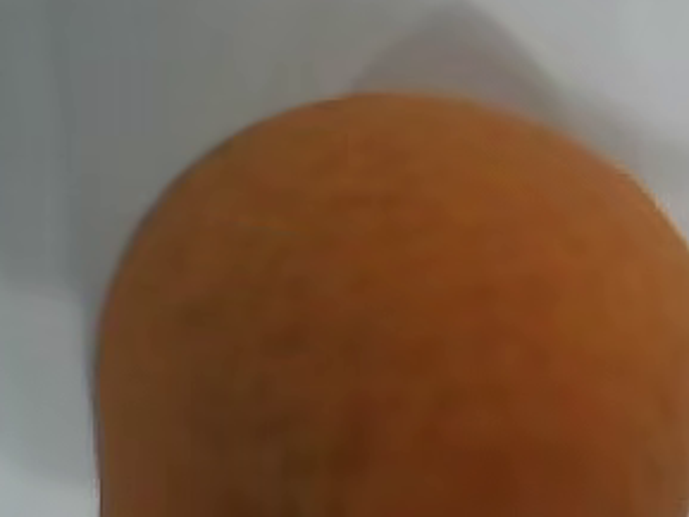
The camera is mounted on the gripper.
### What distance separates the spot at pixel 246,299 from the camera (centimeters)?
11.9 cm

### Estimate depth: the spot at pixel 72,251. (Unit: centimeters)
15.2 cm

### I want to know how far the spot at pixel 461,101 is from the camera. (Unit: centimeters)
13.7 cm

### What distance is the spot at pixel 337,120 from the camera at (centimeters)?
13.5 cm

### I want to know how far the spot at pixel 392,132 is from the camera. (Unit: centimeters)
13.1 cm

